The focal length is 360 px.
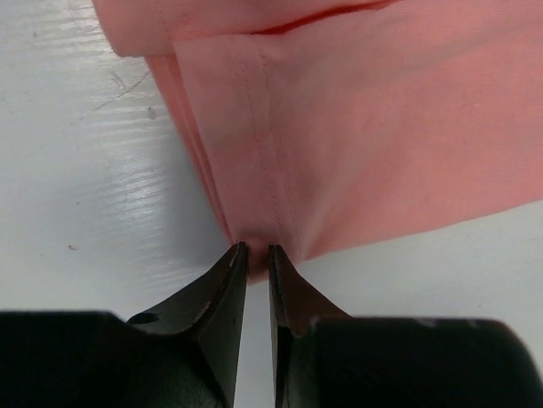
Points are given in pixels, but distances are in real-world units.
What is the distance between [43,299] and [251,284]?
9.1 centimetres

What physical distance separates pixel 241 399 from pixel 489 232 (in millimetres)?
162

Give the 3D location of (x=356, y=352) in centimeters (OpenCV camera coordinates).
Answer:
(0.7, 1.3, 3.1)

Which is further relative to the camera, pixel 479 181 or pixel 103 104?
pixel 479 181

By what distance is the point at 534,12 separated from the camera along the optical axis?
0.419 ft

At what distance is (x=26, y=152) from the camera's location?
0.419 ft

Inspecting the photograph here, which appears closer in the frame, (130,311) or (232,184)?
(232,184)

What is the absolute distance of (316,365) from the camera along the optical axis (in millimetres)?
31

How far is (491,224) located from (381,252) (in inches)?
2.34

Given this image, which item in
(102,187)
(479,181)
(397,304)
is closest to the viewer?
(102,187)

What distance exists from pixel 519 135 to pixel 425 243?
6.2 centimetres

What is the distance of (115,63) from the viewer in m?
0.121

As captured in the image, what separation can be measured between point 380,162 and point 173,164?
3.27 inches

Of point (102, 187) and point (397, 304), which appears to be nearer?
point (102, 187)

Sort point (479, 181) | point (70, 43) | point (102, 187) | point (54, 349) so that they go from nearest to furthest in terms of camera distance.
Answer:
point (54, 349), point (70, 43), point (102, 187), point (479, 181)

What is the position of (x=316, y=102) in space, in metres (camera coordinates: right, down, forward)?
(0.017, -0.037, 0.133)

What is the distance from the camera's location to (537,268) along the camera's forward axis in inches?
7.83

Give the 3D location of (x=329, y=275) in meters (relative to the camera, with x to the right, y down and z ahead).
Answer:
(0.029, 0.035, 0.174)

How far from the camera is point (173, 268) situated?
158mm

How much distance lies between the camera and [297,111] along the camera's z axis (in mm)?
133

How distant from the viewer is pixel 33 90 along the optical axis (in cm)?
12.0

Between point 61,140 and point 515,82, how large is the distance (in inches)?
6.86

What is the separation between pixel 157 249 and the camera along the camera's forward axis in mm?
153
